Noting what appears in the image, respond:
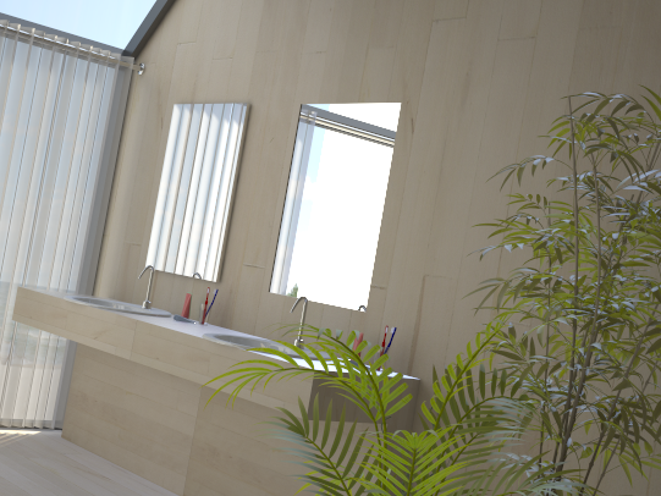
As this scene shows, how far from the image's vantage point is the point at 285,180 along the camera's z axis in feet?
16.1

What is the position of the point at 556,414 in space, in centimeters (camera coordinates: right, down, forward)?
(59, 44, 285)

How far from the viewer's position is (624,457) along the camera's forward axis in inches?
122

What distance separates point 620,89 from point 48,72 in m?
3.21

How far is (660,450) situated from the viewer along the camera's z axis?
3316 mm

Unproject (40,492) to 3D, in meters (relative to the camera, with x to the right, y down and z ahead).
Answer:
(-1.21, 1.03, 4.55)

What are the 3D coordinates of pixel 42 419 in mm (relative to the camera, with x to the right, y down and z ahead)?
(-1545, 919, 5806)

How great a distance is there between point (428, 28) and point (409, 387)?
1.44 m

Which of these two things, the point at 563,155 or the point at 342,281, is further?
the point at 342,281

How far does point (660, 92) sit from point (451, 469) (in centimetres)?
169

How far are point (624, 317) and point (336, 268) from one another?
6.20ft

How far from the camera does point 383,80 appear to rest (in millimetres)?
4502

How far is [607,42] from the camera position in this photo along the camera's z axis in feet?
12.1

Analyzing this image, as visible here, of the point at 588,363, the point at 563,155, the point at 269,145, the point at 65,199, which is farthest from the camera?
the point at 65,199

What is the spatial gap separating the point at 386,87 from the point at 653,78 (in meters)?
1.27

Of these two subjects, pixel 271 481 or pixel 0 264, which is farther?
pixel 0 264

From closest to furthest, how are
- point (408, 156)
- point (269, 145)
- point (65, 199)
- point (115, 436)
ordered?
point (408, 156) → point (269, 145) → point (115, 436) → point (65, 199)

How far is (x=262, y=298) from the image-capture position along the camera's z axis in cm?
490

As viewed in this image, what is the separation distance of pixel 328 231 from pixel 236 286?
25.8 inches

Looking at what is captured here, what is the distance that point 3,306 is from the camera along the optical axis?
563cm

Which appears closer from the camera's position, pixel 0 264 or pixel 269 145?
pixel 269 145

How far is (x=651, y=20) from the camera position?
3555mm

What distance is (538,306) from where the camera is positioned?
9.88 feet
